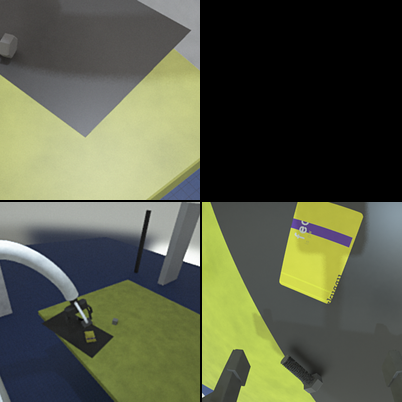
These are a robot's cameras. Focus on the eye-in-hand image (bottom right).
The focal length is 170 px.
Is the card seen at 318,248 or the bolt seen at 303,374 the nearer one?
The card
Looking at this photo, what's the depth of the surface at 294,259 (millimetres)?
146 millimetres
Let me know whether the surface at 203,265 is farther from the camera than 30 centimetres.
No
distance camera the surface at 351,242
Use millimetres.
121 millimetres
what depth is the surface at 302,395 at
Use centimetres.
26.0 centimetres
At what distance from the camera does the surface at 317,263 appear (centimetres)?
14.1 centimetres
